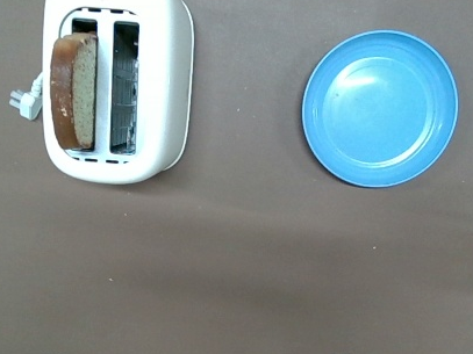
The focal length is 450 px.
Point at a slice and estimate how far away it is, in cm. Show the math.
Location: (74, 51)
Edges: (71, 148), (74, 34)
Size in pixels = √((74 − 71)² + (148 − 34)²) = 114 px
Real size ≈ 10.1 cm
Distance from the camera = focal length × real size ÷ size in pixels = 450 × 10.1 ÷ 114 = 39.9 cm
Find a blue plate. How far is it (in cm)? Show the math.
Location: (381, 93)
Edges: (380, 30), (380, 186)
Size in pixels = 186 − 30 = 156 px
Real size ≈ 19.7 cm
Distance from the camera = focal length × real size ÷ size in pixels = 450 × 19.7 ÷ 156 = 56.8 cm
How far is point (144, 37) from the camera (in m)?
0.434
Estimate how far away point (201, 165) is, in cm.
61.8
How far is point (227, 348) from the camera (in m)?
0.668
